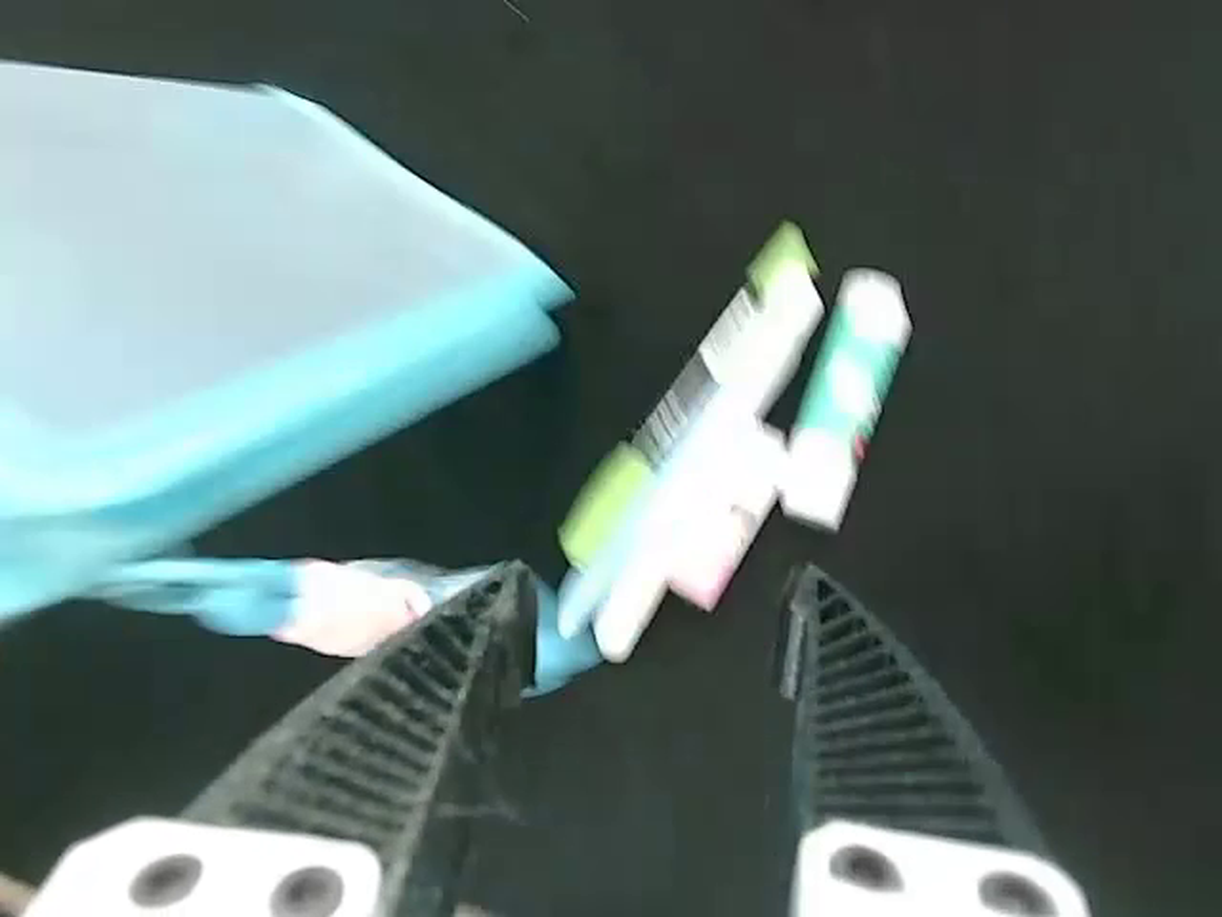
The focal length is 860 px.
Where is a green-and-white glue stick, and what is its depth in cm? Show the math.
Pixel: (867, 325)
Opposite edges: (802, 520), (887, 275)
Size in pixels = √((887 − 802)² + (520 − 275)²) = 259 px
Actual size ≈ 9.3 cm
Depth = focal length × actual size / size in pixels = 860 × 9.3 / 259 = 30.9 cm
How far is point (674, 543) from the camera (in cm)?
29.4
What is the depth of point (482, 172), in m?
0.303
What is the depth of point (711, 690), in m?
0.298
